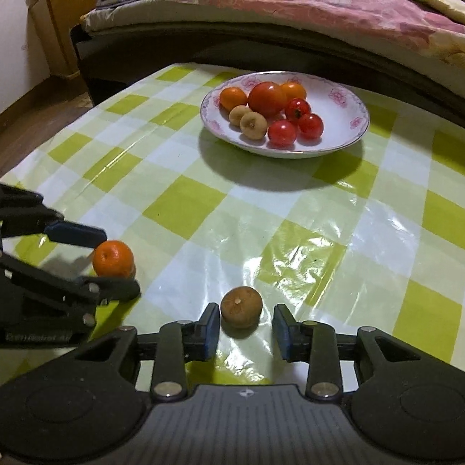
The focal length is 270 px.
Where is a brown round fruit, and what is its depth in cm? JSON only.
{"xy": [240, 306], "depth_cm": 13.5}
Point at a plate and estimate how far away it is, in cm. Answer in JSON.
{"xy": [344, 113], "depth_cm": 26.2}
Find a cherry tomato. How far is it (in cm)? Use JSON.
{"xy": [310, 125], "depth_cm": 23.7}
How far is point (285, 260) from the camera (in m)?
0.192
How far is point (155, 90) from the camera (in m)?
0.349
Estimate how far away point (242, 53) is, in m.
0.345
